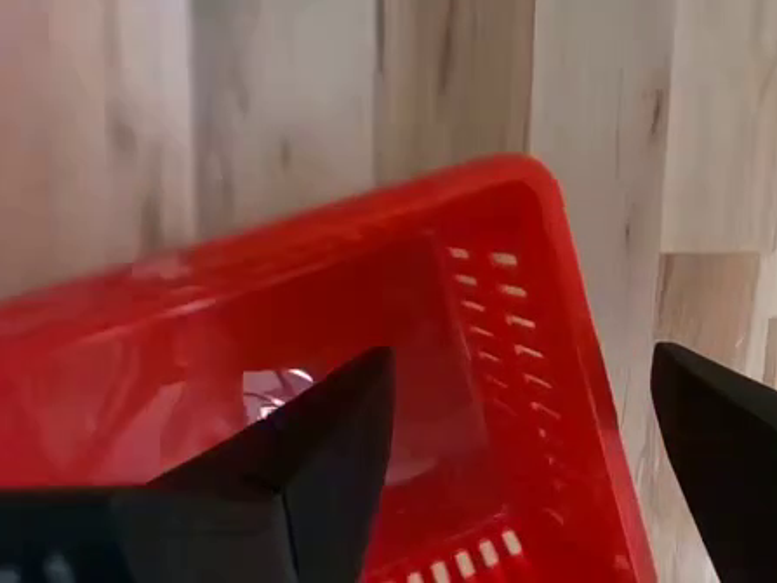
Distance from the claw tips to the basket at column 80, row 383 is estimated at 0.11 m.
